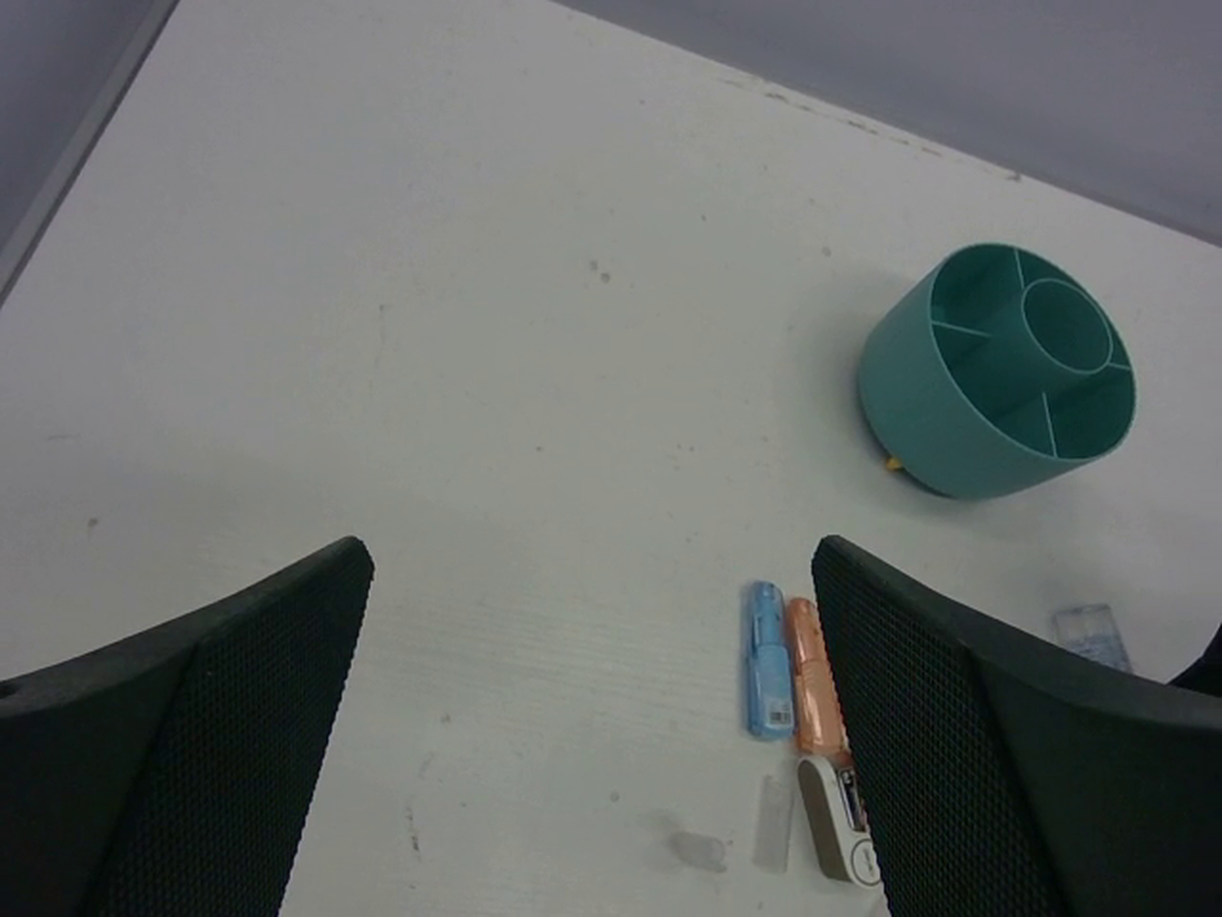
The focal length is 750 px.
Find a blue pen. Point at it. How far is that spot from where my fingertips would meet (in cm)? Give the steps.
Where the fingertips would meet: pixel (581, 587), depth: about 14.8 cm
Blue pen: pixel (770, 679), depth: about 40.1 cm
Forward = object depth - fingertip depth = 40.1 - 14.8 = 25.3 cm
Right of the fingertips: about 8.8 cm
Down from the fingertips: about 9.2 cm
Straight-line distance = sqrt(forward^2 + right^2 + down^2) = sqrt(25.3^2 + 8.8^2 + 9.2^2) = 28.3 cm
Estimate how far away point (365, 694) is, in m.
0.356
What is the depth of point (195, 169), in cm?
43.4
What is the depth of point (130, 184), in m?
0.419
